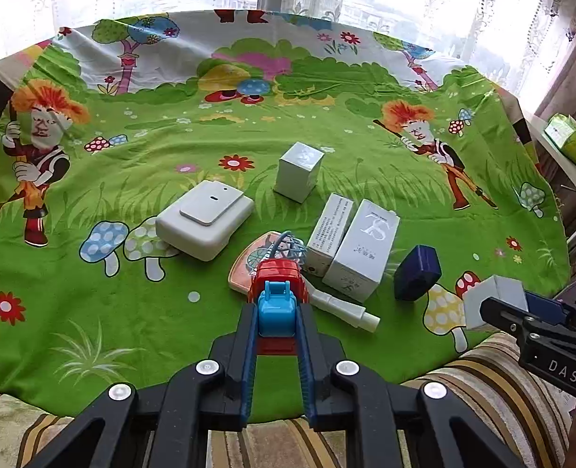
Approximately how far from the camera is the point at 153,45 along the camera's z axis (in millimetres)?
391

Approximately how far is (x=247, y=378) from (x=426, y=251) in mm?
203

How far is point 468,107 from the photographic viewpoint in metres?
0.45

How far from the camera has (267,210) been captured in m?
0.29

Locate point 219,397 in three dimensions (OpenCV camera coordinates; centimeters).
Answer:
(-1.8, 4.4, 6.8)

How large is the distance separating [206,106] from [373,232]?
0.32 metres

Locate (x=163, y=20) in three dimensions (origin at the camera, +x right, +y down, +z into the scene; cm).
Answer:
(-22.6, -40.1, 39.7)

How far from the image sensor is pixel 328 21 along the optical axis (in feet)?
1.64

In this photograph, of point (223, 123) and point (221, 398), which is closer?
point (221, 398)

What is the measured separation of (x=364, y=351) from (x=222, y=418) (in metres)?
0.18

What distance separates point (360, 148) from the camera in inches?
15.46

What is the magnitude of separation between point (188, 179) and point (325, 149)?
183 mm

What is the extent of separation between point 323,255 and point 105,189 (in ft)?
0.79

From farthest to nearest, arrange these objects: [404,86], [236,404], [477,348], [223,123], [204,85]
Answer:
[404,86]
[204,85]
[223,123]
[477,348]
[236,404]

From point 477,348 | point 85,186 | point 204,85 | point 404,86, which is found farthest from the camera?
point 404,86

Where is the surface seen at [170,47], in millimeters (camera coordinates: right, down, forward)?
(-200, -326, 399)

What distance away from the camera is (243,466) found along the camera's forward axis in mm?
115

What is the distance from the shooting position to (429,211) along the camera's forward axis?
0.34 m

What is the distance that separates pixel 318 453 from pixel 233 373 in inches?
4.00

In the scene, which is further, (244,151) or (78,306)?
(244,151)

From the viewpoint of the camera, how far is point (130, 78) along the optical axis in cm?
37.6

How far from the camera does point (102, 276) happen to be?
0.21m

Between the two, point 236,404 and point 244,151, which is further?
point 244,151
